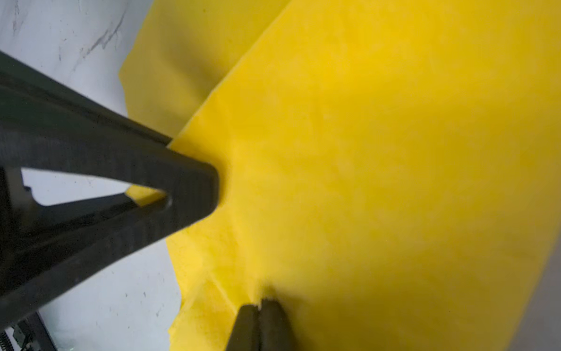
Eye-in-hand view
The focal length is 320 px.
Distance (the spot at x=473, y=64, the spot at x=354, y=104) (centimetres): 2.2
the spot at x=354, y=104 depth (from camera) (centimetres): 6.8
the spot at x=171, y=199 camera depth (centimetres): 9.1
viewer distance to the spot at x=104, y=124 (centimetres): 8.2
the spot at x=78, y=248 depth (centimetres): 8.5
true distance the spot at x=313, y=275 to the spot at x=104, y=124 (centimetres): 6.7
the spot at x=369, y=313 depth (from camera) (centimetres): 7.9
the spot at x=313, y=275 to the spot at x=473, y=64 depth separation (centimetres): 3.1
